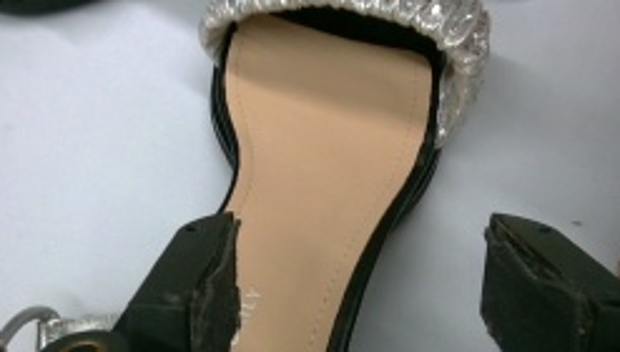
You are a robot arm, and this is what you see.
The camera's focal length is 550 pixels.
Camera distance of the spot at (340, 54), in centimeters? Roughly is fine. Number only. 20
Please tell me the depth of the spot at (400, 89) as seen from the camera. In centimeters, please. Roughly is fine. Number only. 19
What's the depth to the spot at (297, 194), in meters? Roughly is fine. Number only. 0.16
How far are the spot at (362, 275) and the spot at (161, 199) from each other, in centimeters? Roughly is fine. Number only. 9
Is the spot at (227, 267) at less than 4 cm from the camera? no
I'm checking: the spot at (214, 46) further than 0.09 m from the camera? yes
